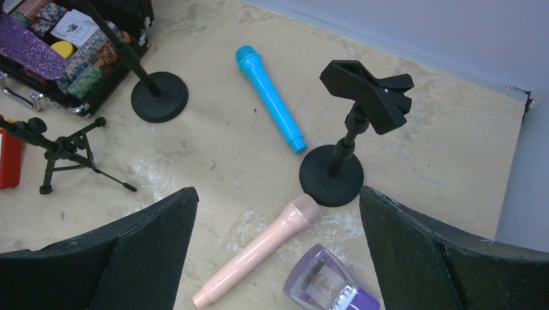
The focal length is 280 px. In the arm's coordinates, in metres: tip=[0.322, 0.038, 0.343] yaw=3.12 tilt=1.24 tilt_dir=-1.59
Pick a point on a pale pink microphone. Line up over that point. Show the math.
Pale pink microphone: at (302, 210)
Going straight down, the gripper lands at: (284, 260)
Offset right in the image ≈ 0.028 m
Offset up in the image ≈ 0.070 m
Image right, in the arm's axes = (cos(yaw), sin(yaw)) = (cos(3.12), sin(3.12)) = (-1.000, 0.022)
Image up, in the arm's axes = (-sin(yaw), cos(yaw)) = (-0.022, -1.000)
Move = offset right × image right + offset up × image up = 0.028 × (-1.000, 0.022) + 0.070 × (-0.022, -1.000) = (-0.030, -0.069) m
Goal = tip + move = (0.322, 0.038) + (-0.030, -0.069) = (0.292, -0.031) m
Distance to move = √((-0.030)² + (-0.069)²) = 0.075 m
Already lined up (within 0.02 m)? 0.075 ≥ 0.02, so no
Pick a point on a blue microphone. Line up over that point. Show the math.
Blue microphone: at (248, 58)
Going straight down, the gripper lands at: (284, 260)
Offset right in the image ≈ -0.062 m
Offset up in the image ≈ 0.353 m
Image right, in the arm's axes = (cos(yaw), sin(yaw)) = (cos(3.12), sin(3.12)) = (-1.000, 0.022)
Image up, in the arm's axes = (-sin(yaw), cos(yaw)) = (-0.022, -1.000)
Move = offset right × image right + offset up × image up = -0.062 × (-1.000, 0.022) + 0.353 × (-0.022, -1.000) = (0.054, -0.354) m
Goal = tip + move = (0.322, 0.038) + (0.054, -0.354) = (0.376, -0.316) m
Distance to move = √(0.054² + (-0.354)²) = 0.358 m
Already lined up (within 0.02 m)? 0.358 ≥ 0.02, so no
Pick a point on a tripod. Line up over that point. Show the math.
Tripod: at (61, 148)
Going straight down, the gripper lands at: (284, 260)
Offset right in the image ≈ -0.330 m
Offset up in the image ≈ 0.151 m
Image right, in the arm's axes = (cos(yaw), sin(yaw)) = (cos(3.12), sin(3.12)) = (-1.000, 0.022)
Image up, in the arm's axes = (-sin(yaw), cos(yaw)) = (-0.022, -1.000)
Move = offset right × image right + offset up × image up = -0.330 × (-1.000, 0.022) + 0.151 × (-0.022, -1.000) = (0.327, -0.158) m
Goal = tip + move = (0.322, 0.038) + (0.327, -0.158) = (0.649, -0.120) m
Distance to move = √(0.327² + (-0.158)²) = 0.363 m
Already lined up (within 0.02 m)? 0.363 ≥ 0.02, so no
